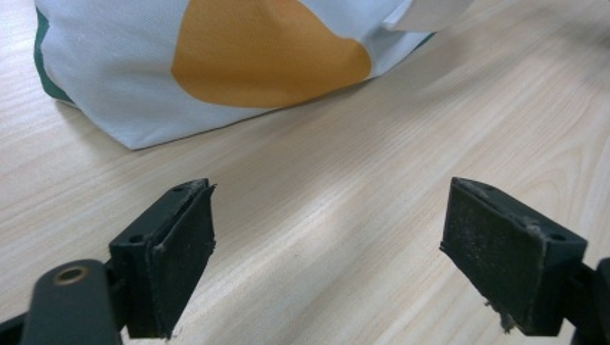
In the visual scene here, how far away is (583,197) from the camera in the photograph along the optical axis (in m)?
0.179

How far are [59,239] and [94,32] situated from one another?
0.290 feet

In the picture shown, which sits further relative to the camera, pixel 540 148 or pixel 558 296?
pixel 540 148

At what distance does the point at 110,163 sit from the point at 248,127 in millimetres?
75

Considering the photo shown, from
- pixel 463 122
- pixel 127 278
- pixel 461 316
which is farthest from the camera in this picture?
pixel 463 122

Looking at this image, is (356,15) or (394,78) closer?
(356,15)

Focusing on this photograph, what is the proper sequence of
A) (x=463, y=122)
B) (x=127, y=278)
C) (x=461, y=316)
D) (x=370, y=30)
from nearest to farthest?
(x=127, y=278)
(x=461, y=316)
(x=370, y=30)
(x=463, y=122)

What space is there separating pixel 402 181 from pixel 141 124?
0.139 metres

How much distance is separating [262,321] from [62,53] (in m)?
0.140

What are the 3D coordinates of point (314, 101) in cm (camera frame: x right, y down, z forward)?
(0.6, -4.7, 20.6)

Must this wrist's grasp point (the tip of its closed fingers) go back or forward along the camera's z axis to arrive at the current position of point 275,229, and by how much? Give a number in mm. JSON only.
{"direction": "forward", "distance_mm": 34}

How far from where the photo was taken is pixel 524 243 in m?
0.067

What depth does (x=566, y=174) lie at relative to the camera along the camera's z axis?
18.8cm

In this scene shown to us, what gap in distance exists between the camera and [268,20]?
129mm

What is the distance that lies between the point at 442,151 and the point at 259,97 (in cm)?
11.3

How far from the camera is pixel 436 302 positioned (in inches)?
5.29

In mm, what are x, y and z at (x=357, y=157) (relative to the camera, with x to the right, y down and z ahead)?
(30, -9, 180)

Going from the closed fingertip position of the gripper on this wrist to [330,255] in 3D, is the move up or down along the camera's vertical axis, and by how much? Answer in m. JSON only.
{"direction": "down", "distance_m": 0.030}

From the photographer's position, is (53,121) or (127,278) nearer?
(127,278)

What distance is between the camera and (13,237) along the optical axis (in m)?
0.133

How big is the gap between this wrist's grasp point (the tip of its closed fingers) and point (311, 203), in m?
0.046

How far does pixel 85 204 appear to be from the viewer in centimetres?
14.5

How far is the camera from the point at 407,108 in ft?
0.689

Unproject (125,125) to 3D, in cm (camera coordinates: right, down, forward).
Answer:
(-8.9, -2.3, 15.4)

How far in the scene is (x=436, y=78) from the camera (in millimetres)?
235

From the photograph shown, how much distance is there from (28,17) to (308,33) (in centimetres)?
22.7

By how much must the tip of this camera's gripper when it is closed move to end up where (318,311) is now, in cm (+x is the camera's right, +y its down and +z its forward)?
(-0.4, 4.9, 1.4)
